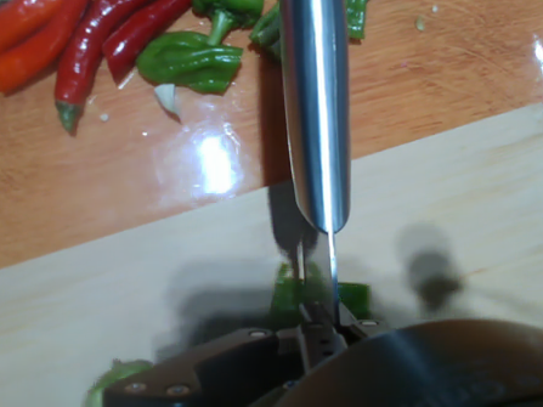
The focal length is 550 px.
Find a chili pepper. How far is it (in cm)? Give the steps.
Position in the image: (28, 12)
Edge pixels: (3, 7), (25, 38)
Apparent span = √((25 − 3)² + (38 − 7)²) = 38 px
Real span ≈ 1.9 cm
Depth = focal length × real span / apparent span = 550 × 1.9 / 38 = 27.5 cm
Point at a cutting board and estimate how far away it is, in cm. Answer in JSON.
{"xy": [462, 238], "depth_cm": 28.6}
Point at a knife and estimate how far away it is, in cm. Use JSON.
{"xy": [314, 29], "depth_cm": 19.3}
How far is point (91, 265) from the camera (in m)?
0.276
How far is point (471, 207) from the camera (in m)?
0.289
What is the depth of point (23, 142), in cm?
29.6
